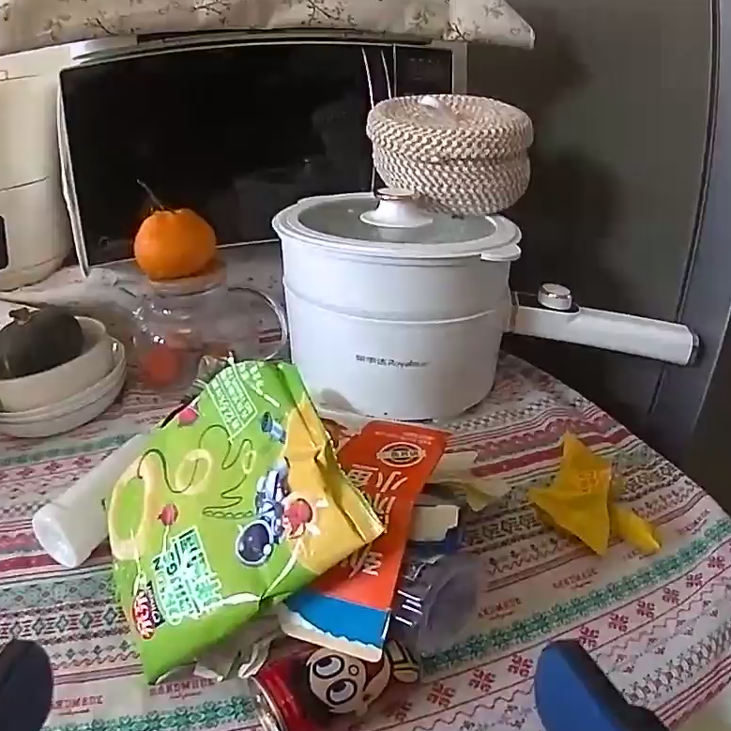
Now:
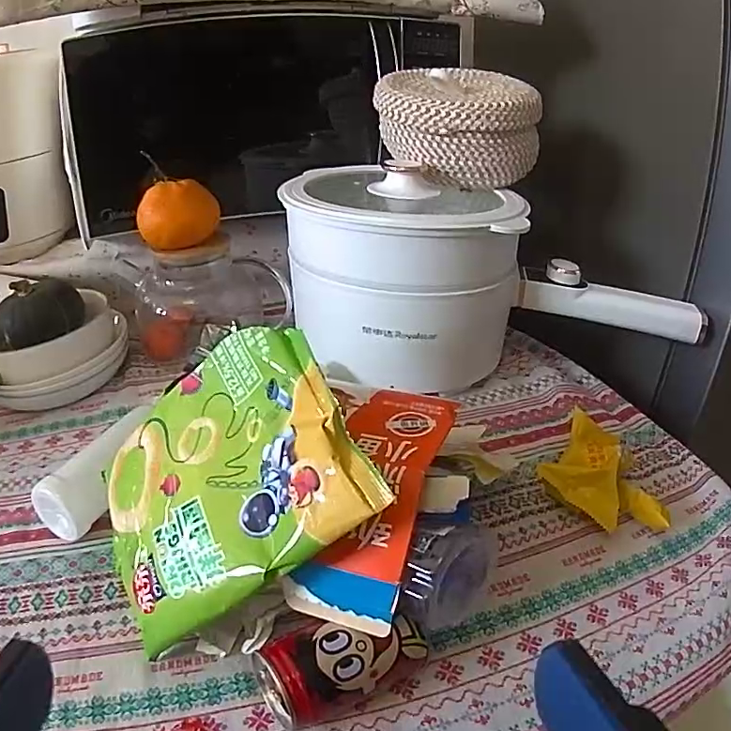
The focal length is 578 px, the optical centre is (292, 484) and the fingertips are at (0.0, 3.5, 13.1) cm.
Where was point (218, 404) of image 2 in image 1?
[214, 436]
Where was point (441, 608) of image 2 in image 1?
[432, 633]
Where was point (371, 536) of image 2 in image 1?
[362, 564]
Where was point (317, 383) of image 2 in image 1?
[309, 416]
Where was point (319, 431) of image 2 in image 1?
[311, 463]
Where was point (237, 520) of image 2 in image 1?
[233, 549]
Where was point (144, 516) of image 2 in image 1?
[142, 544]
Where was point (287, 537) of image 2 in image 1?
[281, 566]
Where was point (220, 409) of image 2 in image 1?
[215, 441]
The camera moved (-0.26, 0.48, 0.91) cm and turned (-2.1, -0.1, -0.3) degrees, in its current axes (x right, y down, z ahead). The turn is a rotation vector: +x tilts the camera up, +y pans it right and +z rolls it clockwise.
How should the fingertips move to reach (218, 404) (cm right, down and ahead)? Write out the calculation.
In image 1: (214, 436)
Lens distortion: too large to triangulate
Estimated depth ≈ 31.3 cm
Right of the camera = (x − centre x) × depth ÷ focal length = (218 − 292) × 31.3 ÷ 578 = -4.0 cm
Down from the camera = (y − centre y) × depth ÷ focal length = (404 − 484) × 31.3 ÷ 578 = -4.3 cm
Offset = (right, down, depth) − fingertips = (-4.0, -4.3, 31.3) − (0.0, 3.5, 13.1) = (-4.0, -7.8, 18.2) cm
Between the fingers? no
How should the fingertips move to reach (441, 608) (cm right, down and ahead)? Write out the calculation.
In image 1: (432, 633)
Lens distortion: too large to triangulate
Estimated depth ≈ 27.9 cm
Right of the camera ≈ 7.5 cm
Down from the camera ≈ 6.2 cm
Offset = (right, down, depth) − fingertips = (7.5, 6.2, 27.9) − (0.0, 3.5, 13.1) = (7.5, 2.7, 14.8) cm
Between the fingers? no
